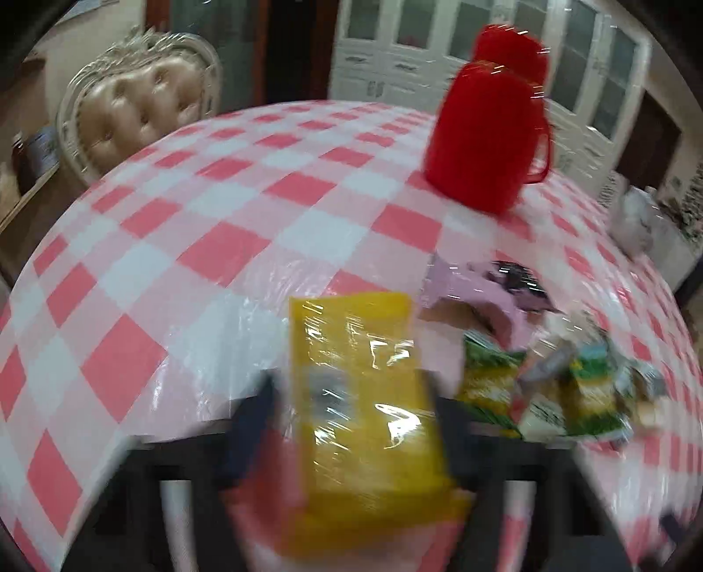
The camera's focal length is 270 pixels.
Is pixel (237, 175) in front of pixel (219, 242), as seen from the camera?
Nope.

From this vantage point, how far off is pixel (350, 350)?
10.8 centimeters.

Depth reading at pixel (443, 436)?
7.8 centimeters.

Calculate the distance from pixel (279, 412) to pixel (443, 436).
8.0 centimeters.

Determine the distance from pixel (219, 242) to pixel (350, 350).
14.5 centimeters.

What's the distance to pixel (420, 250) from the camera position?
21.2 centimeters.

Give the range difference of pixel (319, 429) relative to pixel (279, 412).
-3.5 centimeters.

